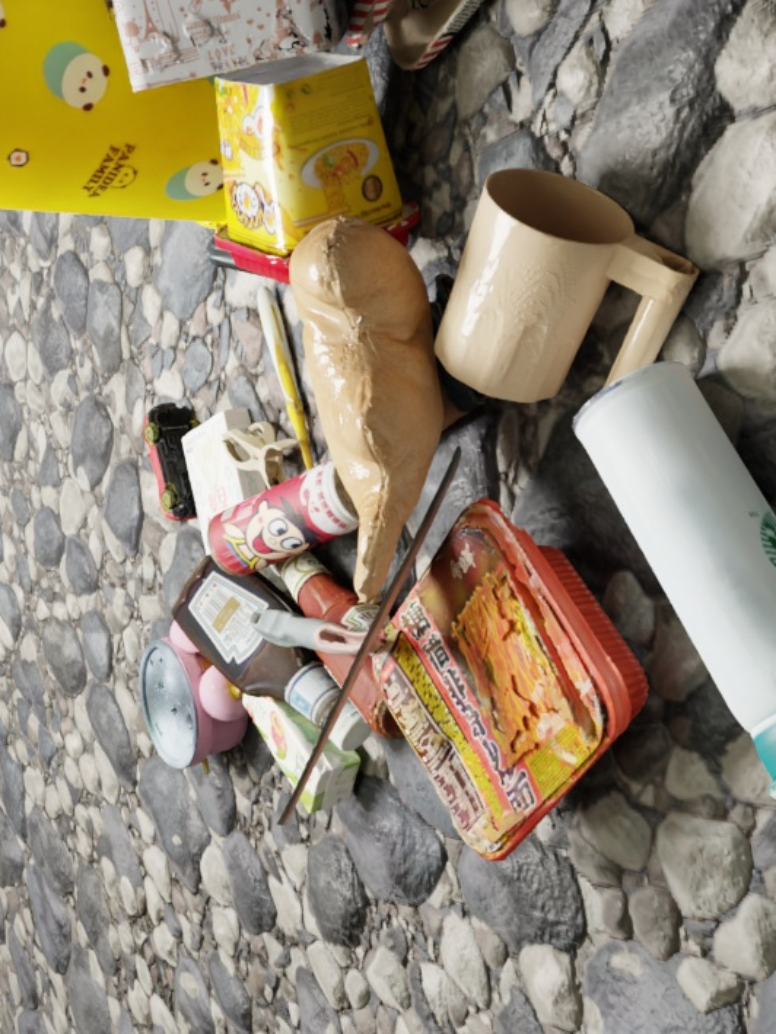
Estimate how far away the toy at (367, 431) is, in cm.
79.4
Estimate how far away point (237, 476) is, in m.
1.115
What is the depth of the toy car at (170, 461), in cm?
118.0
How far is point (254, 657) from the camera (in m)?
1.012
